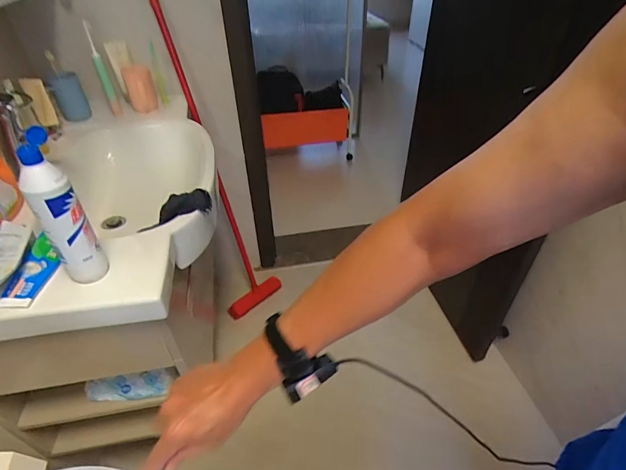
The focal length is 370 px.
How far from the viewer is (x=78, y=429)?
2.864 ft

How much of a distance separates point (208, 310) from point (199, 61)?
2.811 feet

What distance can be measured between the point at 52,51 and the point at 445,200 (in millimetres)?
1223

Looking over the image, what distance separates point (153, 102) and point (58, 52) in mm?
258

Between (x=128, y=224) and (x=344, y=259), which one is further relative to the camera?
(x=128, y=224)

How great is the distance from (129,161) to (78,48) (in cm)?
36.2

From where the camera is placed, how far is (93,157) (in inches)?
41.85

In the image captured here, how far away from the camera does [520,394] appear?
1.234 metres

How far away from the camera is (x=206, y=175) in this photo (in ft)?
3.888

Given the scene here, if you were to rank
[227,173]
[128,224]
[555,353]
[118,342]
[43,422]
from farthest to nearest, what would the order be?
[227,173]
[555,353]
[128,224]
[43,422]
[118,342]

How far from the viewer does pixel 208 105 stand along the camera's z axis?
4.214 feet

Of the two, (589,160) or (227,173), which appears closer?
(589,160)

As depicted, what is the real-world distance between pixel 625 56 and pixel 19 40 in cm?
130.5

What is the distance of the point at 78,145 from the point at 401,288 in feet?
3.334

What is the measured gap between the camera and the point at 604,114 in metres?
0.228

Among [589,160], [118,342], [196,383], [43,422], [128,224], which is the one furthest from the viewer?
[128,224]

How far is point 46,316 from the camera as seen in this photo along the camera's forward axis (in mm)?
589

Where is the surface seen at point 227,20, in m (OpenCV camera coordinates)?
(-0.258, -0.650, 1.196)

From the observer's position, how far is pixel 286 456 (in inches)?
42.47

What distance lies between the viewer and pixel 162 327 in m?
0.678

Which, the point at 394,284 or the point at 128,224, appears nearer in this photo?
the point at 394,284

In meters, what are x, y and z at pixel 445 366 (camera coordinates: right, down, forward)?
(0.487, 0.485, 1.330)

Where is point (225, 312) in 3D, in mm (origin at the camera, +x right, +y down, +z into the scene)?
(-359, 322, 1525)
